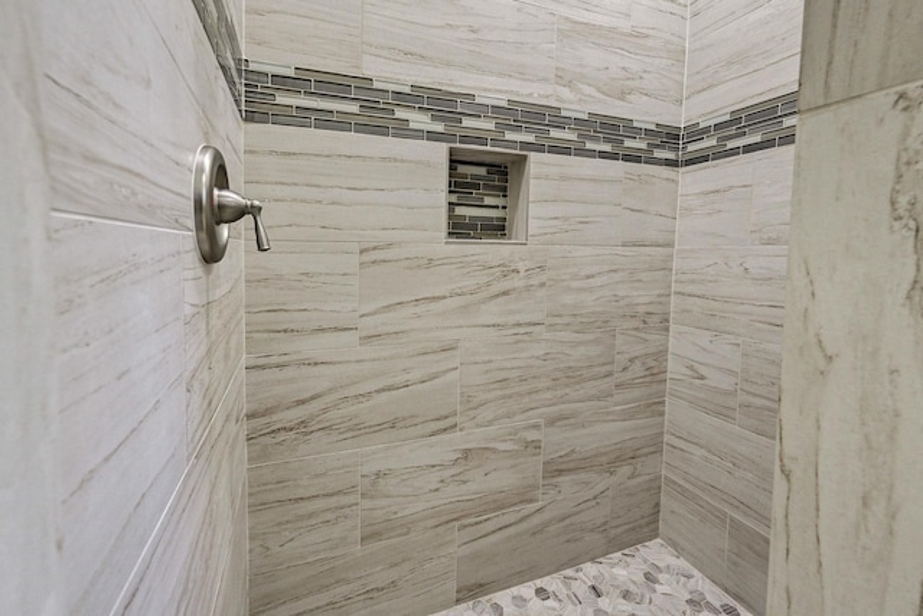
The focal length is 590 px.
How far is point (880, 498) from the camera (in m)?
0.54
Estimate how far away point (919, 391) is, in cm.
51.7
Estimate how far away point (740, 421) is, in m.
1.87
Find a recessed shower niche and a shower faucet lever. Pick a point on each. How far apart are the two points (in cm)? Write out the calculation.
Recessed shower niche: pixel (486, 195), depth ≈ 187.1 cm
Shower faucet lever: pixel (219, 207), depth ≈ 92.0 cm
Gap in the image plane ≈ 49.7 cm
Depth gap = 187.1 − 92.0 = 95.1 cm
Straight-line distance = √(gap in the image plane² + depth gap²) = √(49.7² + 95.1²) = 107.3 cm
